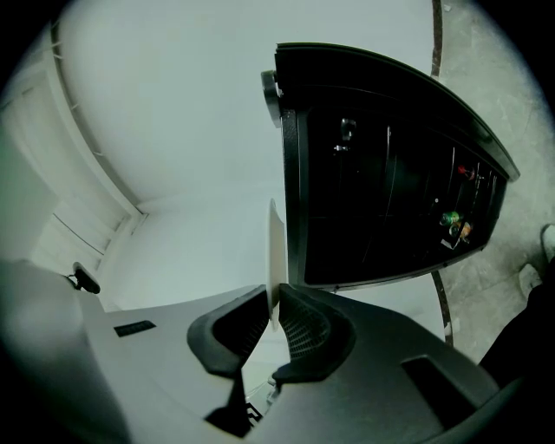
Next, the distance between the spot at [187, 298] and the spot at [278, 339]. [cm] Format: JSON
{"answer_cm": 59.6}
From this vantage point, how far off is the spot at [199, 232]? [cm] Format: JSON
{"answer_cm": 98.8}
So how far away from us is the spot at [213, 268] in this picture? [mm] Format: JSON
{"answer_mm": 781}
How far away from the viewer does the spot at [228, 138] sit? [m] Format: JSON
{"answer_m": 0.690}
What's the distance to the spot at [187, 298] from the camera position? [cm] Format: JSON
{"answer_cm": 65.5}
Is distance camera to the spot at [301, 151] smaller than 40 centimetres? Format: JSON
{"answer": true}
